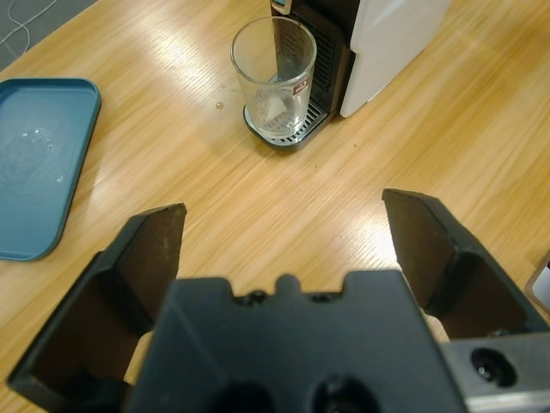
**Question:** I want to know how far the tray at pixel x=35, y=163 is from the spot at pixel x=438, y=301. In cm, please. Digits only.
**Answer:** 43.4

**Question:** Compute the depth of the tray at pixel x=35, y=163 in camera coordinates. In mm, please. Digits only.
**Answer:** 310

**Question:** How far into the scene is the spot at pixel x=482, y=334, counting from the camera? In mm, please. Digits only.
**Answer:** 70

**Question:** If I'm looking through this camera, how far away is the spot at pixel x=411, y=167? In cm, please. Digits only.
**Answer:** 30.5

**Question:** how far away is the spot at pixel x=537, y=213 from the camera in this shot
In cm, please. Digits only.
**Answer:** 28.8

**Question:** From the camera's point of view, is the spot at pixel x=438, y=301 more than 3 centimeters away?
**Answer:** Yes.

